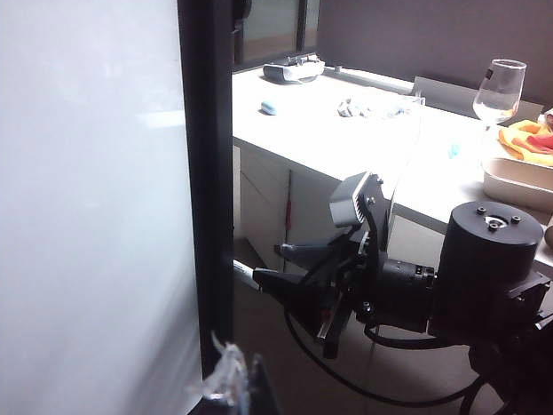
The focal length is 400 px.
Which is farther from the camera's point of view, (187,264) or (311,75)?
(311,75)

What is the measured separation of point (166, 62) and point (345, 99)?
0.981 metres

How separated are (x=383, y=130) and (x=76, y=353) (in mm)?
893

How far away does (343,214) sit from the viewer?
314mm

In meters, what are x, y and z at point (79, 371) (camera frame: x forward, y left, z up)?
(0.307, 0.148, -0.123)

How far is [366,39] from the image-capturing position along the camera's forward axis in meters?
1.336

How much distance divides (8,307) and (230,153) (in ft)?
0.609

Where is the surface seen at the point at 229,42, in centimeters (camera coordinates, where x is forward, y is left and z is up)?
(29.7, 3.4, 12.1)

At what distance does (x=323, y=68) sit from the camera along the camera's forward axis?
142.6 centimetres

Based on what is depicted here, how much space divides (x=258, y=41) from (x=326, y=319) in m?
3.237

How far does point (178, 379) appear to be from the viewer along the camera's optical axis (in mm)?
430

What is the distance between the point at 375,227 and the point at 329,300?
72 mm

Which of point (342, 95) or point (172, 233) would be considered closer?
point (172, 233)

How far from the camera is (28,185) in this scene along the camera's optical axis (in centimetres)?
22.7

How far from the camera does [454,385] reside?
3.982 feet

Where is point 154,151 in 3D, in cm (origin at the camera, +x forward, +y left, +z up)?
(29.3, 8.8, 4.0)

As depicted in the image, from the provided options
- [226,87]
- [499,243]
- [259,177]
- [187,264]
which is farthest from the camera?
[259,177]

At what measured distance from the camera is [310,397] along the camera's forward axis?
3.875ft

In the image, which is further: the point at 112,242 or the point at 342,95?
the point at 342,95

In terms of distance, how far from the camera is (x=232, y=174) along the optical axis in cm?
34.9

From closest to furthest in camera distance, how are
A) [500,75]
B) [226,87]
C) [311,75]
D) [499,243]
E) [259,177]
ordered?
[499,243], [226,87], [500,75], [311,75], [259,177]

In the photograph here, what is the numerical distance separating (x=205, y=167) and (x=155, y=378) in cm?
21.6

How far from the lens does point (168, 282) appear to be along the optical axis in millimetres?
359
